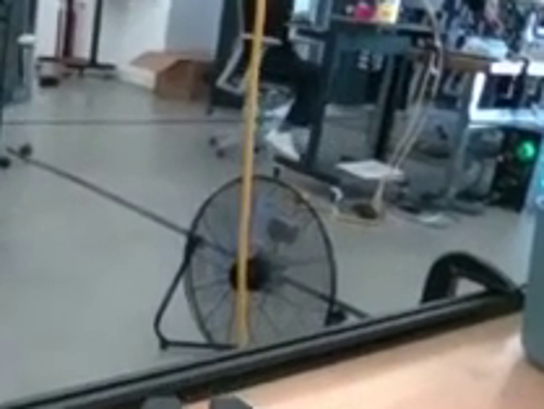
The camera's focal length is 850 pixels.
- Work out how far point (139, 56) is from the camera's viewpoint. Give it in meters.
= 6.78
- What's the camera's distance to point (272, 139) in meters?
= 5.84
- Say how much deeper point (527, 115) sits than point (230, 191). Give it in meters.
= 2.64
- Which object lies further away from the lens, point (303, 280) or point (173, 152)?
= point (173, 152)
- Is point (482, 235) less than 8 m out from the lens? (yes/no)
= Yes.
